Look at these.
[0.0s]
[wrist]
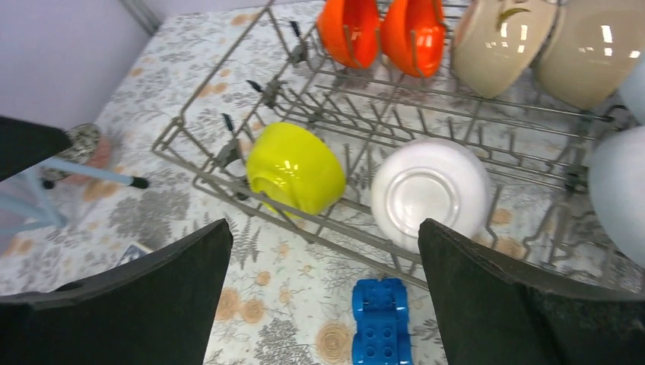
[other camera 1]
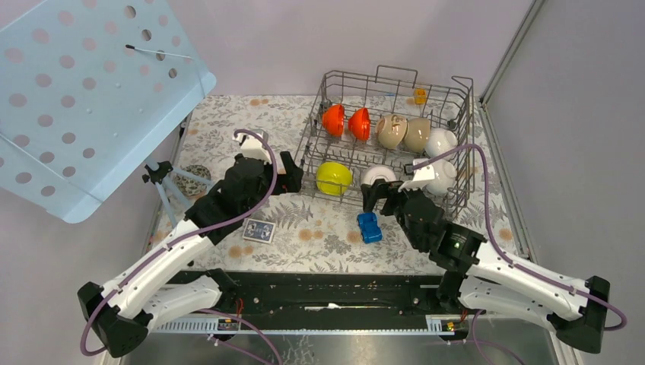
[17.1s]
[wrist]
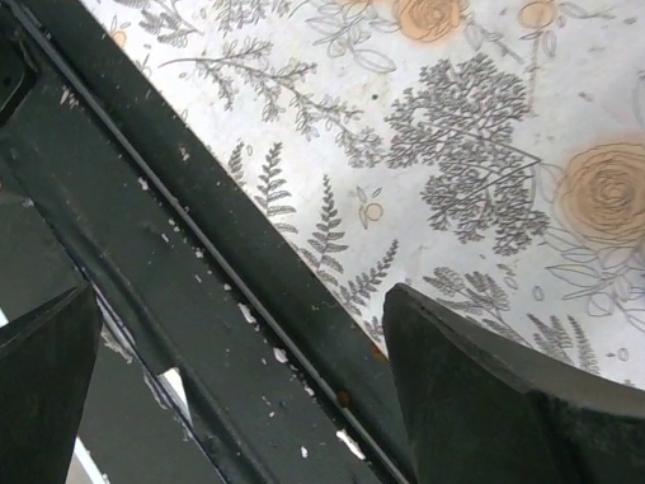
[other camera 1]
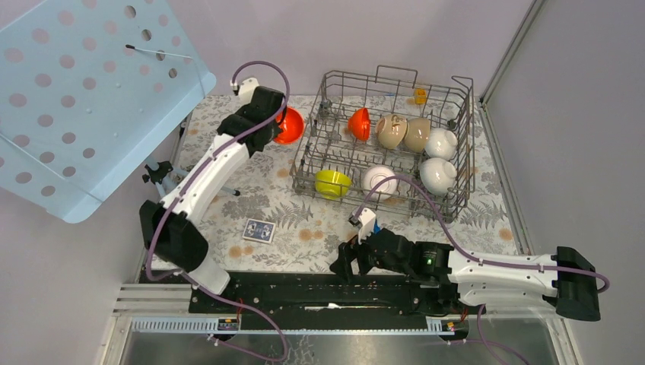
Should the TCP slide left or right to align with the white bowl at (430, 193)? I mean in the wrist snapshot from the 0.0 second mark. Right.
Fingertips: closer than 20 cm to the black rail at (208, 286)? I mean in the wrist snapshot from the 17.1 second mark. Yes.
